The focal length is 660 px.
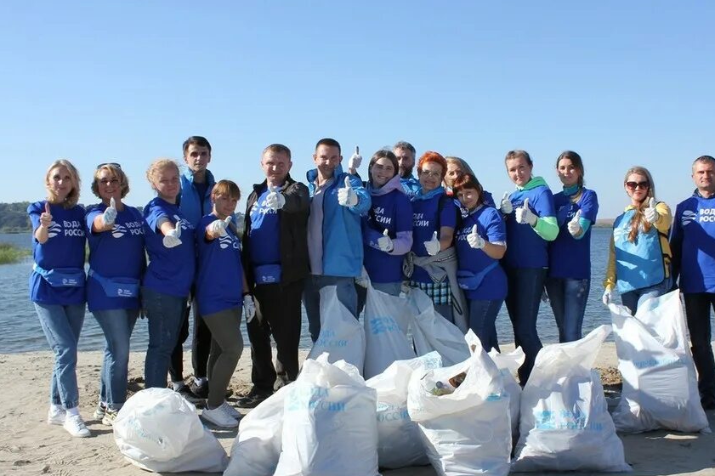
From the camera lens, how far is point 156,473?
11.3 feet

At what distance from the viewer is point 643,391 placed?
157 inches

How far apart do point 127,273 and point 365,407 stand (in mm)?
1978

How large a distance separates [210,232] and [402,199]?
1298mm

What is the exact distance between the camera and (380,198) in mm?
4606

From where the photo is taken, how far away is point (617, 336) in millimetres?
4037

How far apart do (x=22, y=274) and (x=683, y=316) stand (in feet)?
72.2

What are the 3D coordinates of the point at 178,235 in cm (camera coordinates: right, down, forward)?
(-111, -1, 417)

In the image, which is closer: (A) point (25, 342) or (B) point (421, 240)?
(B) point (421, 240)

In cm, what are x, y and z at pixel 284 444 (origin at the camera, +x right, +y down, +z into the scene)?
(-34, 97, 309)

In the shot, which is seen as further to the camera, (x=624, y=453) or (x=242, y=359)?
(x=242, y=359)

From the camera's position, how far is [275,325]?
4660mm

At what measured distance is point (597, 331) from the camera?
3.48m

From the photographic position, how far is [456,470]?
119 inches

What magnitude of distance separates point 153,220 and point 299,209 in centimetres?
94

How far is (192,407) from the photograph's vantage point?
10.9 feet

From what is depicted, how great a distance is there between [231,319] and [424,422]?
170 cm

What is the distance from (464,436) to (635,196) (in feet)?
7.91

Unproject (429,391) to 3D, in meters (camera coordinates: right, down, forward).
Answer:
(0.34, 0.73, 3.11)

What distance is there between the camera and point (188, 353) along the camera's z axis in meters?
7.84

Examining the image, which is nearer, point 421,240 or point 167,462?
point 167,462

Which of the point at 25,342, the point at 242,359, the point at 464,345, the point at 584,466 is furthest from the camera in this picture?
the point at 25,342

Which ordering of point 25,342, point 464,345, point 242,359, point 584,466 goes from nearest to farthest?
point 584,466 < point 464,345 < point 242,359 < point 25,342
